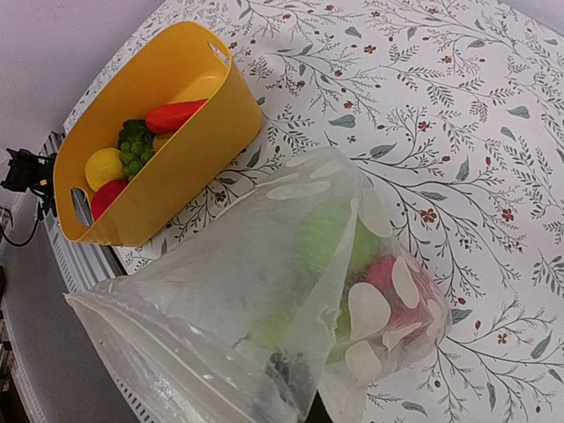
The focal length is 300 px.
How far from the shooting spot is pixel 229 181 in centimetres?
38.2

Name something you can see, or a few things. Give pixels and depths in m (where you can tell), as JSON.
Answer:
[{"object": "chili", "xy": [177, 115], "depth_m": 0.399}, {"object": "yellow fruit", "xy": [102, 166], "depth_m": 0.395}, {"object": "basket", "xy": [177, 168], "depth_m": 0.315}, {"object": "red fruit", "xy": [107, 196]}]

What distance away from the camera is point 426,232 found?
0.928 ft

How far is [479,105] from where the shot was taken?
0.291m

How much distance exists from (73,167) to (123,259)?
16.8 centimetres

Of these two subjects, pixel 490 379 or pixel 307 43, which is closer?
pixel 490 379

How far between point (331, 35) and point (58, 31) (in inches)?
26.44

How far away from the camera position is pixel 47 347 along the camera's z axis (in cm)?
44.8

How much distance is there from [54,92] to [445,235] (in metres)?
0.917

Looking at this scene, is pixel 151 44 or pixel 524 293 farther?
pixel 151 44

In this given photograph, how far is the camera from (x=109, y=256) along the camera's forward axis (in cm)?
43.5

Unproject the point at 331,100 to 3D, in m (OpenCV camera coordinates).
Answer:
(0.062, -0.139, 0.362)

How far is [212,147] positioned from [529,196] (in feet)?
1.176

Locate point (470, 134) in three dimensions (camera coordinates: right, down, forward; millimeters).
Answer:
(212, -86, 289)

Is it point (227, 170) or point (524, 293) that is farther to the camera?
point (227, 170)

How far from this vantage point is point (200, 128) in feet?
0.956

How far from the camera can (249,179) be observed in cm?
37.3

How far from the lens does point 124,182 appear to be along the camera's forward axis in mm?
393
